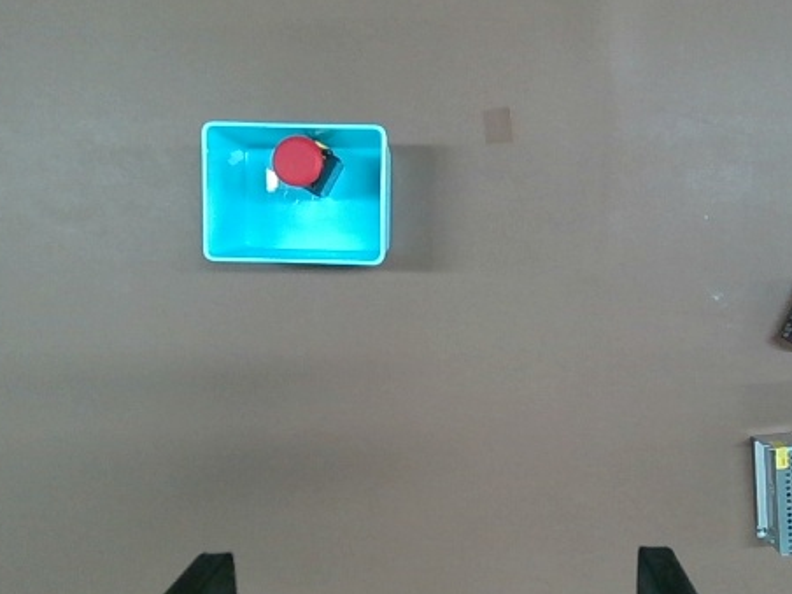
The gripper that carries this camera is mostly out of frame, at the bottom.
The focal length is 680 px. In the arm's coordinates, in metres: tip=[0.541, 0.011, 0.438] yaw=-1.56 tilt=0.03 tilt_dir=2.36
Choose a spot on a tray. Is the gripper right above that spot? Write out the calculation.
Tray: at (297, 258)
Going straight down, the gripper lands at: (484, 323)
Error right in the picture ≈ -0.147 m
Error up in the picture ≈ 0.063 m
Picture right, in the arm's axes = (cos(yaw), sin(yaw)) = (cos(-1.56), sin(-1.56)) = (0.011, -1.000)
Picture up, in the arm's axes = (-sin(yaw), cos(yaw)) = (1.000, 0.011)
Move = error right · picture right + error up · picture up = -0.147 · (0.011, -1.000) + 0.063 · (1.000, 0.011) = (0.061, 0.148) m
Goal = tip + move = (0.541, 0.011) + (0.061, 0.148) = (0.602, 0.159) m
Distance to move = √(0.061² + 0.148²) = 0.160 m
Lined up (within 0.02 m)? 0.160 ≥ 0.02, so no
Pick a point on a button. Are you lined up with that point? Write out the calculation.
Button: at (300, 162)
Going straight down, the gripper lands at: (484, 323)
Error right in the picture ≈ -0.138 m
Error up in the picture ≈ 0.137 m
Picture right, in the arm's axes = (cos(yaw), sin(yaw)) = (cos(-1.56), sin(-1.56)) = (0.011, -1.000)
Picture up, in the arm's axes = (-sin(yaw), cos(yaw)) = (1.000, 0.011)
Move = error right · picture right + error up · picture up = -0.138 · (0.011, -1.000) + 0.137 · (1.000, 0.011) = (0.135, 0.140) m
Goal = tip + move = (0.541, 0.011) + (0.135, 0.140) = (0.676, 0.151) m
Distance to move = √(0.135² + 0.140²) = 0.194 m
Lined up (within 0.02 m)? 0.194 ≥ 0.02, so no
